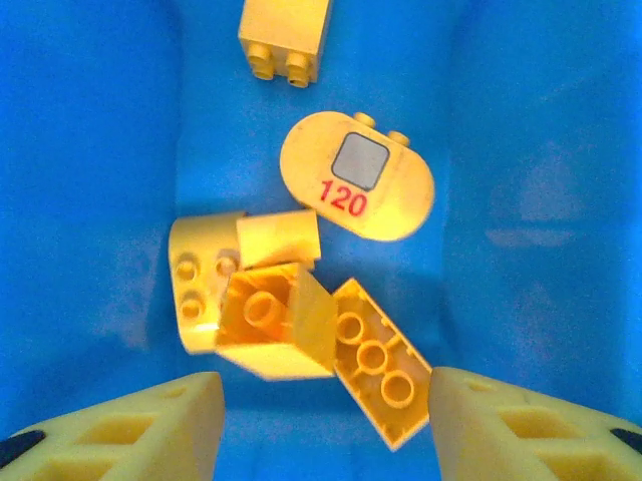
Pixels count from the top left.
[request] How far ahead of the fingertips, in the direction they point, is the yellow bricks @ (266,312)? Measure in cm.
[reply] 3.7
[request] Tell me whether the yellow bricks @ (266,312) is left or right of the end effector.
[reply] left
